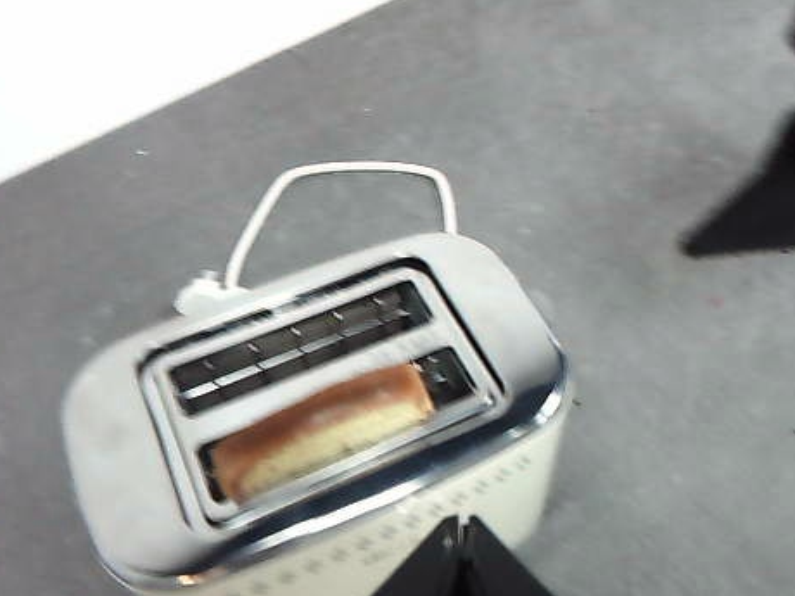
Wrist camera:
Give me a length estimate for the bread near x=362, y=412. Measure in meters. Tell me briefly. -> Along its longest axis, the bread near x=362, y=412 measures 0.11 m.
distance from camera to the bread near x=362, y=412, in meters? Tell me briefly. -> In this image, the depth of the bread near x=362, y=412 is roughly 0.38 m.
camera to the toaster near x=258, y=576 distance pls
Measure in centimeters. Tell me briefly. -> The distance from the camera to the toaster near x=258, y=576 is 37 cm.
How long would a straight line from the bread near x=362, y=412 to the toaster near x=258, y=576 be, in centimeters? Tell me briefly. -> The toaster near x=258, y=576 lies at a distance from the bread near x=362, y=412 of about 9 cm.
